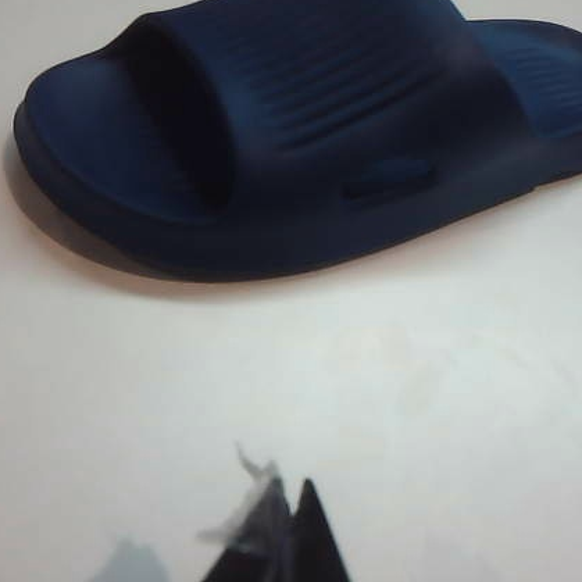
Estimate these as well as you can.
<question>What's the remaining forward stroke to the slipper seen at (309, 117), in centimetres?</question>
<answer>About 13.1 centimetres, forward only.</answer>
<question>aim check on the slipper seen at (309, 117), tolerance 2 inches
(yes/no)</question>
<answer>Yes</answer>
